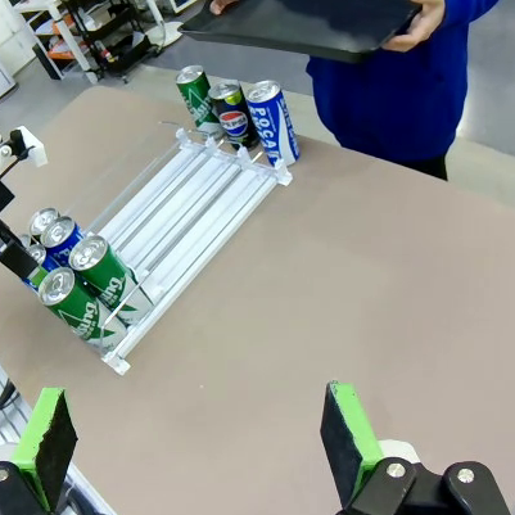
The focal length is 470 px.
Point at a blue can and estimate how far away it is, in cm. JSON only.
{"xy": [62, 235], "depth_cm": 57.5}
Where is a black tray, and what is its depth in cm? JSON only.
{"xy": [325, 14], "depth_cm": 60.5}
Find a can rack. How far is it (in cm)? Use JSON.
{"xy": [174, 217], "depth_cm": 72.1}
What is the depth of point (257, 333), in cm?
55.6
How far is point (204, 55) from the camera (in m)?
2.893
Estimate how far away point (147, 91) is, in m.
2.841
